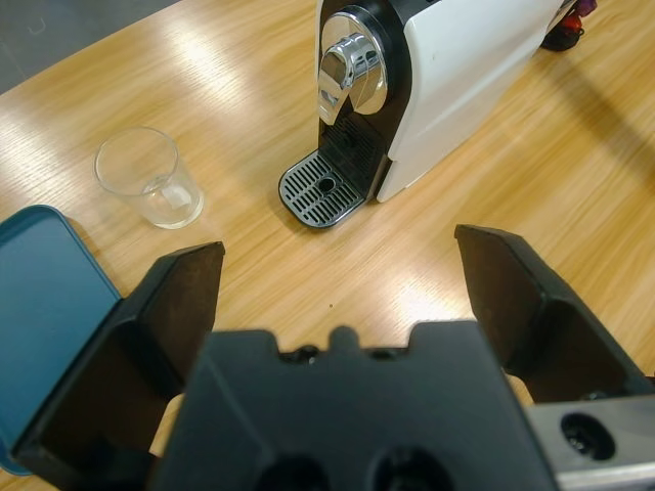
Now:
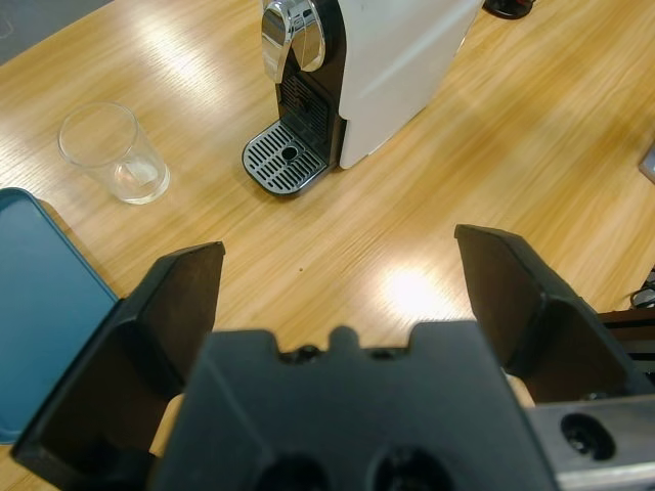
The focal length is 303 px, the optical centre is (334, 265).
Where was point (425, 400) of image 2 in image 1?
on the gripper
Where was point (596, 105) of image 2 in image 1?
[641, 145]
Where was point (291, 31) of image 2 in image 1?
[352, 75]
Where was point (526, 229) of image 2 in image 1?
[569, 273]
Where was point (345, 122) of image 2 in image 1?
[391, 162]
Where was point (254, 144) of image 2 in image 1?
[291, 174]
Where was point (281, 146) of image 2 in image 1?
[319, 177]
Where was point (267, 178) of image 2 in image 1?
[303, 210]
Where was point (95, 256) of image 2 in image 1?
[123, 280]
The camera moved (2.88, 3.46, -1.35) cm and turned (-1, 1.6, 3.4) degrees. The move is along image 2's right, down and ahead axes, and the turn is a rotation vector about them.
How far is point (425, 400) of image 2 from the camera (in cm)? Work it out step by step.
Same point in image 1: it moves with the camera, so can't triangulate
Estimated depth ≈ 4.5 cm
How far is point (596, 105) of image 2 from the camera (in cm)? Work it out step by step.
Same point in image 1: (641, 145)
Lens distortion: too large to triangulate
Estimated depth ≈ 46.5 cm
